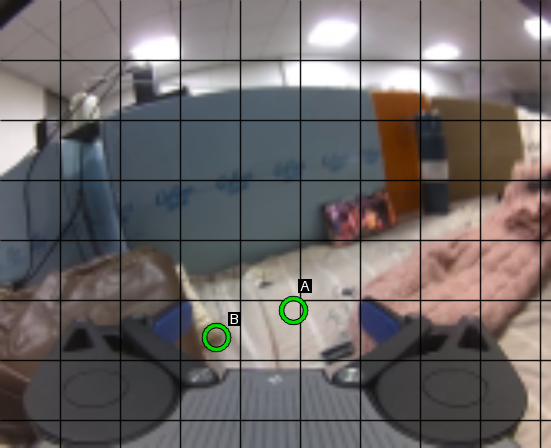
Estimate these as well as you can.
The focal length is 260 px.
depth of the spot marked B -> 223 millimeters, roughly.
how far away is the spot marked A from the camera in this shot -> That's 256 millimeters.
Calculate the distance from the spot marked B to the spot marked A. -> Close to 82 millimeters.
